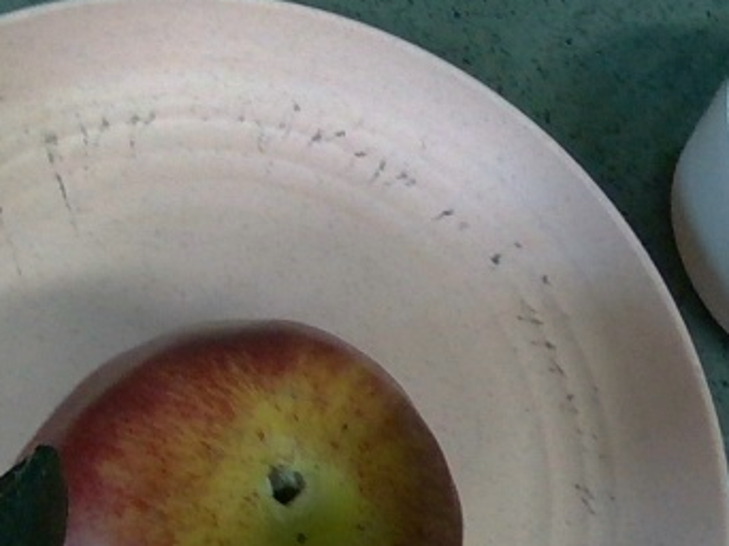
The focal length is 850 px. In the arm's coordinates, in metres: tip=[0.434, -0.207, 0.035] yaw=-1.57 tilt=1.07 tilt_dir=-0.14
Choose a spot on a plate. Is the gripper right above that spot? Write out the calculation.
Plate: at (73, 180)
Spot straight below the gripper: (342, 532)
Gap right in the image ≈ -0.052 m
Gap up in the image ≈ 0.099 m
Image right, in the arm's axes = (cos(yaw), sin(yaw)) = (cos(-1.57), sin(-1.57)) = (0.001, -1.000)
Image up, in the arm's axes = (-sin(yaw), cos(yaw)) = (1.000, 0.001)
Move = gap right · image right + gap up · image up = -0.052 · (0.001, -1.000) + 0.099 · (1.000, 0.001) = (0.099, 0.052) m
Target = tip + move = (0.434, -0.207) + (0.099, 0.052) = (0.533, -0.155) m
Distance to move = √(0.099² + 0.052²) = 0.112 m
Lined up (within 0.02 m)? 0.112 ≥ 0.02, so no
